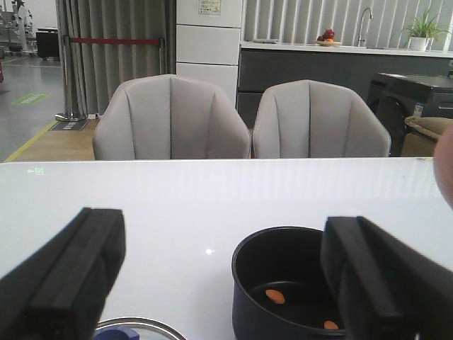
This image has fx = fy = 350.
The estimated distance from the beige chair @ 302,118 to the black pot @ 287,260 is 853 mm.
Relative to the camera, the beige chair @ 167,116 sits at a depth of 1173 mm.
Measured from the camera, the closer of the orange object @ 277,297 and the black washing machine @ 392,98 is the orange object.
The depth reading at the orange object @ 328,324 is 420 mm.
